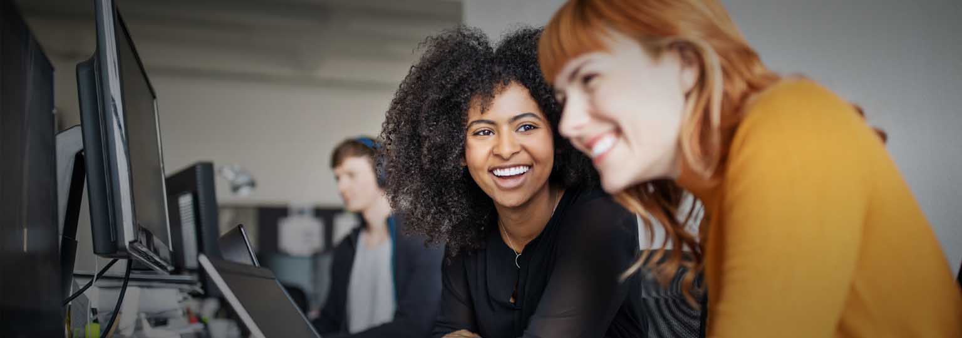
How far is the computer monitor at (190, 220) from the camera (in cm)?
191.2
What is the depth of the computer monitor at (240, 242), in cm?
152.7
